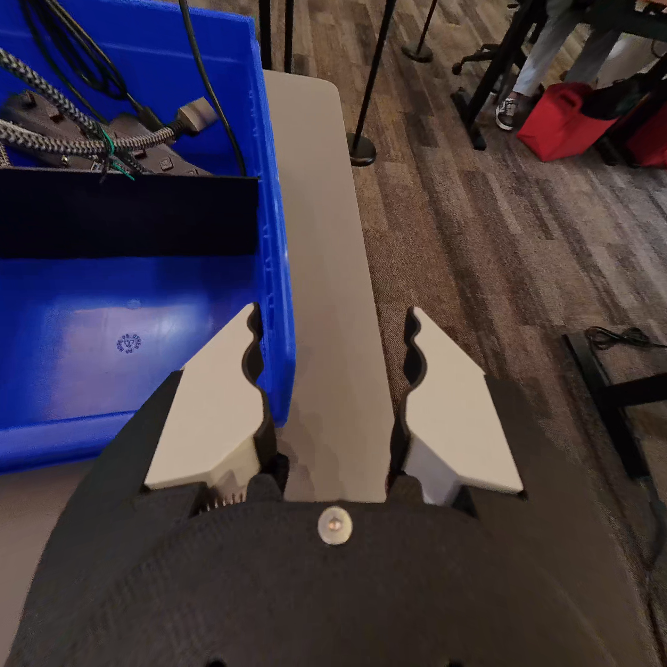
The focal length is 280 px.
Between the spot at <45, 183> and the hub at <151, 158>, which is at greater depth? hub at <151, 158>
Not the pixel distance, the real one: how far is the spot at <507, 441> from the hub at <151, 158> (mm)? 279
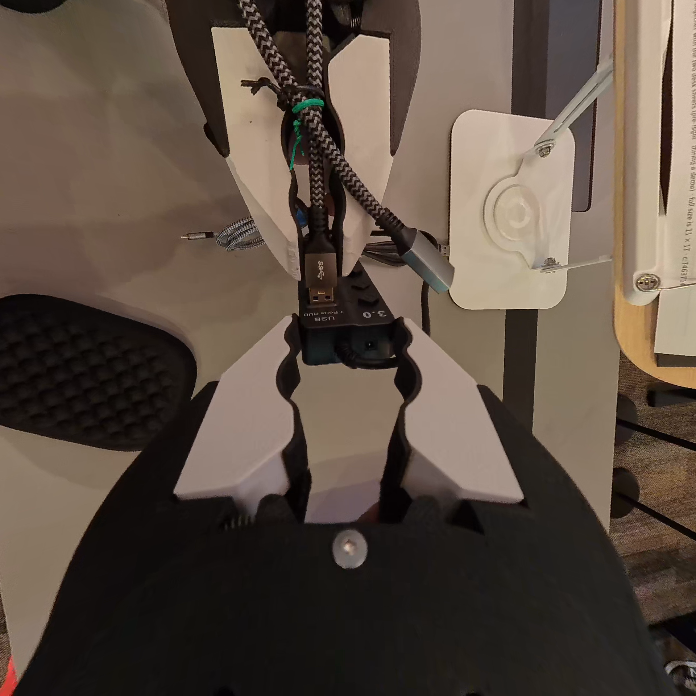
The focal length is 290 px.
Between the plug at <319, 272> and the silver screw at <349, 551>, which is at greater depth? plug
Not the pixel distance, the real one: how far is the hub at <346, 320> from the plug at <319, 272> (mm)? 26
